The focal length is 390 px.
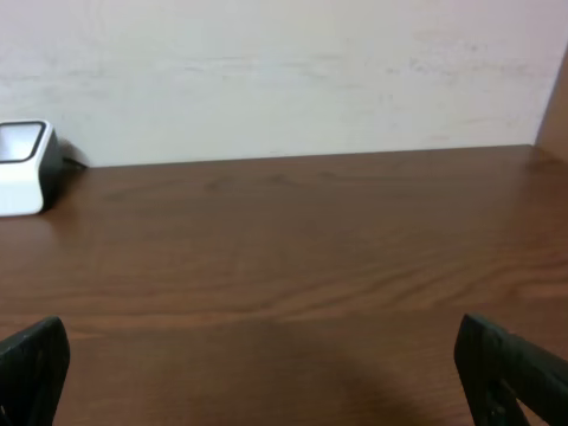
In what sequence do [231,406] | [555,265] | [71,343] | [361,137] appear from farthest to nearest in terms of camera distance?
[361,137] > [555,265] > [71,343] > [231,406]

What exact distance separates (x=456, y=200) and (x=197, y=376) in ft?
1.28

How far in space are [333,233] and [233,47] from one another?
295mm

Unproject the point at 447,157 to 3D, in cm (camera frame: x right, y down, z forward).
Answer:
(25.9, -8.7, 62.7)

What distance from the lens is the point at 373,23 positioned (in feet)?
1.78

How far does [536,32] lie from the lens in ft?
1.93

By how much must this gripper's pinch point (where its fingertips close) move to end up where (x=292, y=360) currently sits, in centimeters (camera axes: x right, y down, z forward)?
(1.3, 7.5, 19.3)

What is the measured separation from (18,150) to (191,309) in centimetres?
32.6

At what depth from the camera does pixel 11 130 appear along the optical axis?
0.48 metres

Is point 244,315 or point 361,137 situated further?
point 361,137

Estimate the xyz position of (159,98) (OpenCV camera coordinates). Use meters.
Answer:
(-0.181, -0.165, 0.541)

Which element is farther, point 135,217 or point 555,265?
point 135,217

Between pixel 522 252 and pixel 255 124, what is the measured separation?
381 mm

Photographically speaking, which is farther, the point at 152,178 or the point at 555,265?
the point at 152,178

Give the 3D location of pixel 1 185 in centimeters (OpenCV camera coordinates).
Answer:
(-32.8, -3.2, 42.1)

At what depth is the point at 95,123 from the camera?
544 millimetres

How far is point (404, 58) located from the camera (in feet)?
1.88

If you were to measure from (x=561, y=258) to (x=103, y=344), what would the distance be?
44.1cm

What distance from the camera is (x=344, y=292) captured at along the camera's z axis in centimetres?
35.2

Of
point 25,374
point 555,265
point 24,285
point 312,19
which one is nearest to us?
point 25,374

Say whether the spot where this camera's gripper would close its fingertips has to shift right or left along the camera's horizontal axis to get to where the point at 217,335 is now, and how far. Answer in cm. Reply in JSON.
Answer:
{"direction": "left", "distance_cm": 4.7}

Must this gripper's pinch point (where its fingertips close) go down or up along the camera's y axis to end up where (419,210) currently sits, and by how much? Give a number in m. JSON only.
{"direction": "up", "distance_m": 0.038}

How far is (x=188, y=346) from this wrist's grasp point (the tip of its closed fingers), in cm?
22.1

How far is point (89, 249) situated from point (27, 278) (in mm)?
64

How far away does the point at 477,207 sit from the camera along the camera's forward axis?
491 mm

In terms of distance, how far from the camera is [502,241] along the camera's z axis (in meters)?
0.43

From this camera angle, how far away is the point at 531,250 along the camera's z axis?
417 mm
